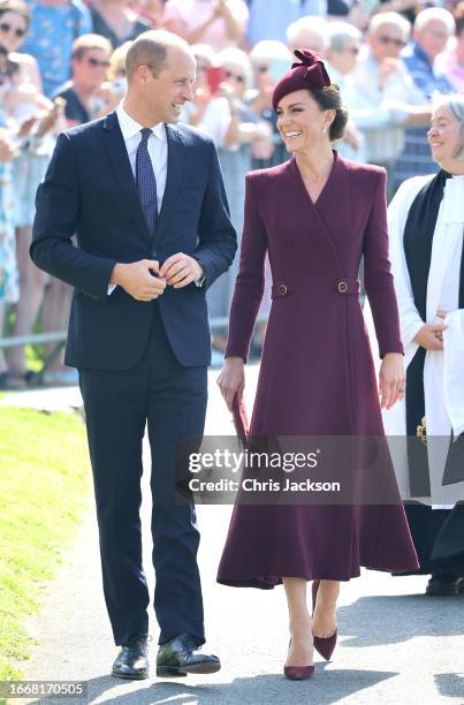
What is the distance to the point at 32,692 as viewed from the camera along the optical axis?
484 inches

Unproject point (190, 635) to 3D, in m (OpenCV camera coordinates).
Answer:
(-0.14, 0.97, 12.94)

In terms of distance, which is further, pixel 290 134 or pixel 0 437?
pixel 0 437

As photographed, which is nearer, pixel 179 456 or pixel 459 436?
pixel 179 456

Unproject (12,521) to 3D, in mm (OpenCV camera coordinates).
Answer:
(-1016, 779, 17406)

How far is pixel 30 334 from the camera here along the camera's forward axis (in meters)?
27.0

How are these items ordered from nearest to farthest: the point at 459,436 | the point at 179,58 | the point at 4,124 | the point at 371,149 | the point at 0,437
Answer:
the point at 179,58
the point at 459,436
the point at 0,437
the point at 4,124
the point at 371,149

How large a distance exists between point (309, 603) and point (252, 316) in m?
2.24

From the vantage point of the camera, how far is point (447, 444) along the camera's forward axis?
16281mm

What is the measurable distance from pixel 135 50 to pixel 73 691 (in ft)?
7.49

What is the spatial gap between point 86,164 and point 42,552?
4.14 m

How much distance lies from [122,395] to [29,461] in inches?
290

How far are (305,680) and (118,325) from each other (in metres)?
1.38

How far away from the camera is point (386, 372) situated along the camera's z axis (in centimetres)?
1346

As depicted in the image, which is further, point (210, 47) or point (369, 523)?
point (210, 47)

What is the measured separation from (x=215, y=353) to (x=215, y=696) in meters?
18.0

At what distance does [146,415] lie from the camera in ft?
43.3

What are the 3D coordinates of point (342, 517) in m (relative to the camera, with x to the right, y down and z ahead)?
(0.39, 0.58, 13.13)

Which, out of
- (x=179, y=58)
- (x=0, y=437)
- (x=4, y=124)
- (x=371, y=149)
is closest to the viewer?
(x=179, y=58)

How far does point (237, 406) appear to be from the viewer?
13492 millimetres

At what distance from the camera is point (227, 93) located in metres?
29.0

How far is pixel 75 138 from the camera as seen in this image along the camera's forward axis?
1310 cm

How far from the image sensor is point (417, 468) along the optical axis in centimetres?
1633
